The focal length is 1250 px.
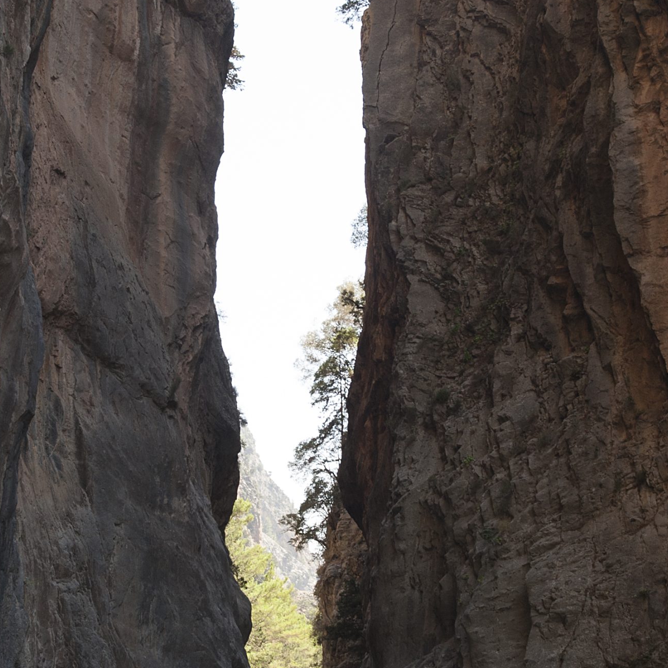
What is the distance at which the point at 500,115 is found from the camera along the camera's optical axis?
2946cm

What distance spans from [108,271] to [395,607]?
9811mm

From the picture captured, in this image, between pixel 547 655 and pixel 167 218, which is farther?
pixel 167 218

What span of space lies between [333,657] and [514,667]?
67.4 ft

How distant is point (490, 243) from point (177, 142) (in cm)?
946

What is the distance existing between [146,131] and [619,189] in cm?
1393

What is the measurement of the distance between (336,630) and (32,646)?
15.6 m

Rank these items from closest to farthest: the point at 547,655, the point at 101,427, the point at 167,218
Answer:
the point at 547,655 < the point at 101,427 < the point at 167,218

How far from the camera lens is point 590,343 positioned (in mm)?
23637

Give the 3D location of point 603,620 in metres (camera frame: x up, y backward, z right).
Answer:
(-4.69, -20.88, 4.41)

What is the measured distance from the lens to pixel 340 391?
42207mm

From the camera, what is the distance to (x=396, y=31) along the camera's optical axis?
33358 mm

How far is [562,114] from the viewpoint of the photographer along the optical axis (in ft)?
84.8

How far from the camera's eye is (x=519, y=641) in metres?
22.4

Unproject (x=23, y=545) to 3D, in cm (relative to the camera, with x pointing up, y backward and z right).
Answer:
(-405, -2386, -595)

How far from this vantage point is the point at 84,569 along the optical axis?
25.3 metres

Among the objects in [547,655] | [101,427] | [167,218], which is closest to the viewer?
[547,655]

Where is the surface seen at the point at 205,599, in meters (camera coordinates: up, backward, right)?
(-6.06, -28.62, -2.94)

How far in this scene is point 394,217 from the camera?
30285 millimetres

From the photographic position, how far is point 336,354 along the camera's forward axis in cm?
4331

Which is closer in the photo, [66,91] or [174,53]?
[66,91]

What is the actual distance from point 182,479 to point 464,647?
345 inches

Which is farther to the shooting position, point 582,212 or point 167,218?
point 167,218
